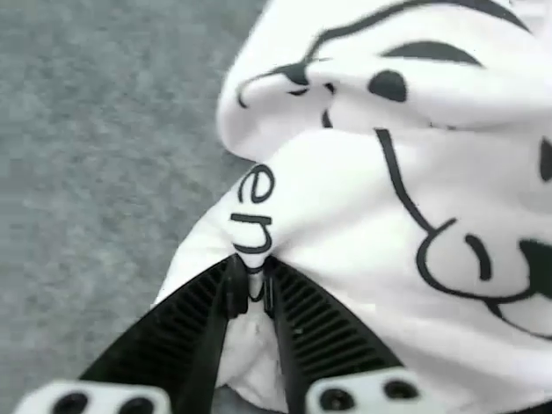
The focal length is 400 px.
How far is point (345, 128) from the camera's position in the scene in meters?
0.130

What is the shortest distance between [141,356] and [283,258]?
0.052 metres

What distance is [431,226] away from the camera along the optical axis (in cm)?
12.4

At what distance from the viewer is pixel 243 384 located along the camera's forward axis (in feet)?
0.404

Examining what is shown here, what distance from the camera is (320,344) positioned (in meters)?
0.091

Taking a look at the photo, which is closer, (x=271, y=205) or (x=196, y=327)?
(x=196, y=327)

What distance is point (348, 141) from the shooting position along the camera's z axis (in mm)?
127

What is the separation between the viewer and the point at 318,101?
130 mm

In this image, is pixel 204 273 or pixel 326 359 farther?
pixel 204 273

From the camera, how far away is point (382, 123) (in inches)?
4.96

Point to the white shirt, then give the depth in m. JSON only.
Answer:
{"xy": [391, 215], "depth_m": 0.125}

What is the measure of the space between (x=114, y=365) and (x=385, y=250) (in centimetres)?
8.0

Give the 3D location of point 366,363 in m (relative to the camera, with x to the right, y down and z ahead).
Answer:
(0.019, 0.033, 0.085)

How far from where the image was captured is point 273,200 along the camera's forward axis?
0.404ft

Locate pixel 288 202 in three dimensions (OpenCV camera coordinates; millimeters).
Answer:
(4, -1, 122)

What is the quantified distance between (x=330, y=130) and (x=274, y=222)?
36mm
